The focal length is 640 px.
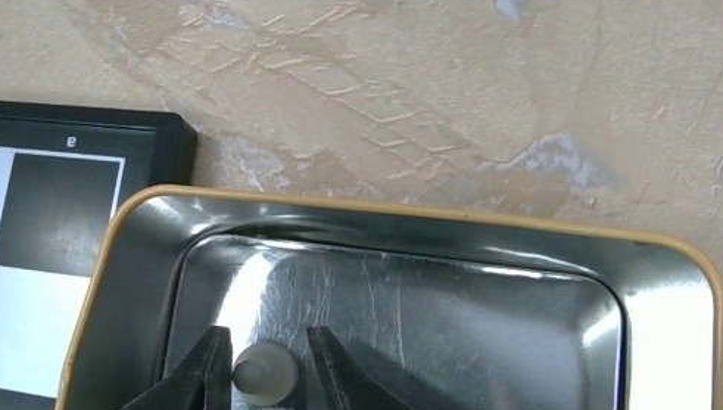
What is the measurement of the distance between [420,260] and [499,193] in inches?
1.09

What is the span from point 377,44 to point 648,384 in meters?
0.11

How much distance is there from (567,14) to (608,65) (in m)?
0.02

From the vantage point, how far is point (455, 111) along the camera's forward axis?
18.1 centimetres

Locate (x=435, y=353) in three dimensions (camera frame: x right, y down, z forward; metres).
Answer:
(0.018, 0.037, 0.161)

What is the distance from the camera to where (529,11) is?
18.7cm

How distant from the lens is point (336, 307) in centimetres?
16.4

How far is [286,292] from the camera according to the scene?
0.17 metres

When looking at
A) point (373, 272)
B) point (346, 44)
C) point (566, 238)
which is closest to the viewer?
point (566, 238)

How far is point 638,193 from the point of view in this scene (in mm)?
173

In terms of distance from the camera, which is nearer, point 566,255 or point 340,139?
point 566,255

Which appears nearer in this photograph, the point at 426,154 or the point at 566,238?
the point at 566,238

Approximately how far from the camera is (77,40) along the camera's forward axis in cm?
19.3

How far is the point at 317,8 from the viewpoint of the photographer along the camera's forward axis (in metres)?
0.19

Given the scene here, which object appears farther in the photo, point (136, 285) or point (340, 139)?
point (340, 139)

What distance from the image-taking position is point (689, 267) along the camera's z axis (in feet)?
0.39

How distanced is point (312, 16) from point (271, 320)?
8.8 centimetres

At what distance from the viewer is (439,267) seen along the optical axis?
166 mm

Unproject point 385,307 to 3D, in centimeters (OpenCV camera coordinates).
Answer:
(0.6, 2.6, 16.4)

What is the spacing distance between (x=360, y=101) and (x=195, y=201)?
0.225 ft

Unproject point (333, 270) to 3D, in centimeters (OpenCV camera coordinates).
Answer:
(-0.8, 1.7, 16.7)

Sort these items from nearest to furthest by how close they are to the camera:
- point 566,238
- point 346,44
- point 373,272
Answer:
point 566,238
point 373,272
point 346,44

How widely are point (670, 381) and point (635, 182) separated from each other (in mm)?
59
